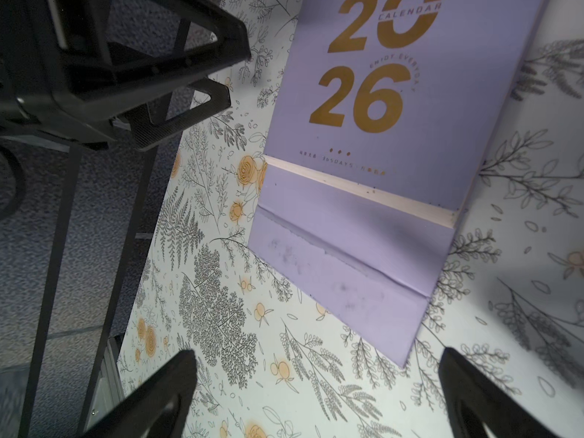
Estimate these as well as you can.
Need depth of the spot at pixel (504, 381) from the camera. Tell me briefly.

Along the camera's viewing axis, the spot at pixel (504, 381) is 10.1 cm out.

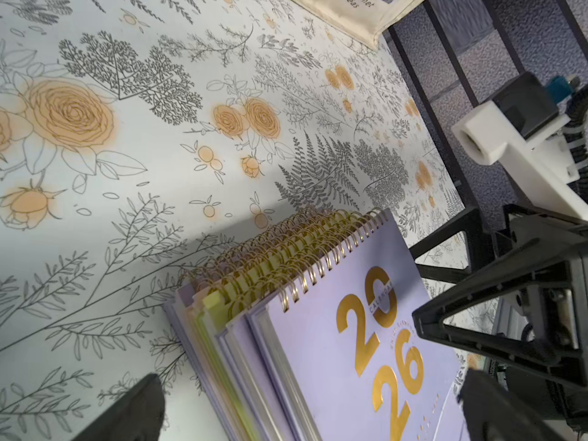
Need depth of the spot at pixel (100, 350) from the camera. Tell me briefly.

Along the camera's viewing axis, the spot at pixel (100, 350) is 15.0 cm out.

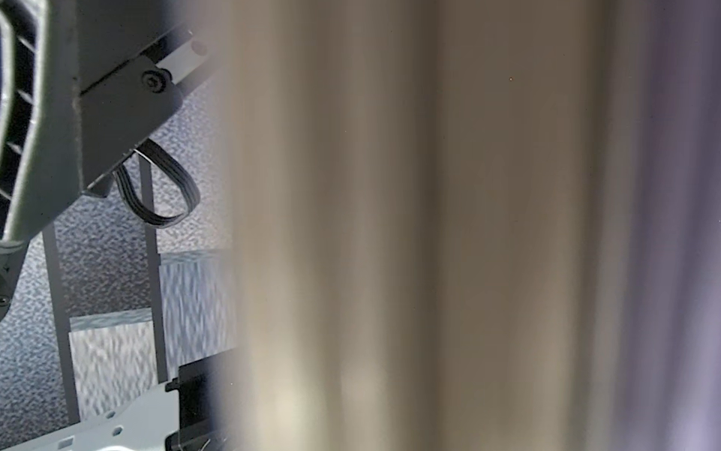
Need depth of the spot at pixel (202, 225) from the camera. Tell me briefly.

Along the camera's viewing axis, the spot at pixel (202, 225) is 69.3 cm out.

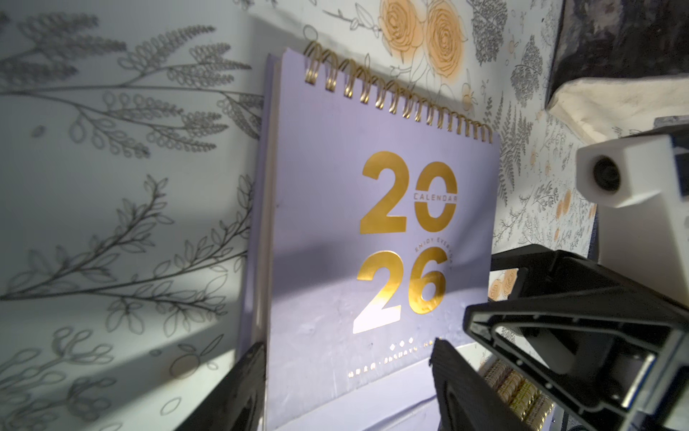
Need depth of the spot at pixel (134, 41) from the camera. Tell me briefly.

Along the camera's viewing axis, the spot at pixel (134, 41) is 6.9 cm out.

